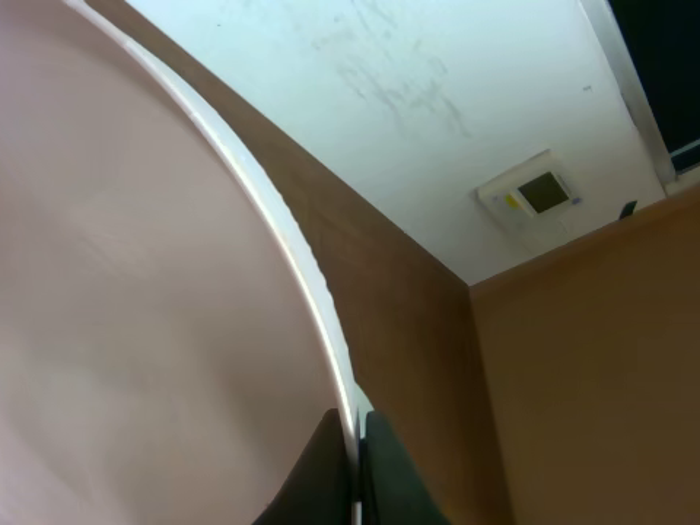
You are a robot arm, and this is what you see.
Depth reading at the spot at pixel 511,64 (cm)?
58.2 cm

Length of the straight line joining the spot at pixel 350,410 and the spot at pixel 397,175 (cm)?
66.1 cm

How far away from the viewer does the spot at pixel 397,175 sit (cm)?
71.9 cm

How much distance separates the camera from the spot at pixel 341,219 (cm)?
67.3 cm

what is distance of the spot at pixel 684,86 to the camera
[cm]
61.8 cm

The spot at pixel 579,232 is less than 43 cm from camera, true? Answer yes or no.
No

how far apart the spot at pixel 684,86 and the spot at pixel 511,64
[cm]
24.7 cm

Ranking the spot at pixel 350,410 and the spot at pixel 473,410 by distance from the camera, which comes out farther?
The spot at pixel 473,410

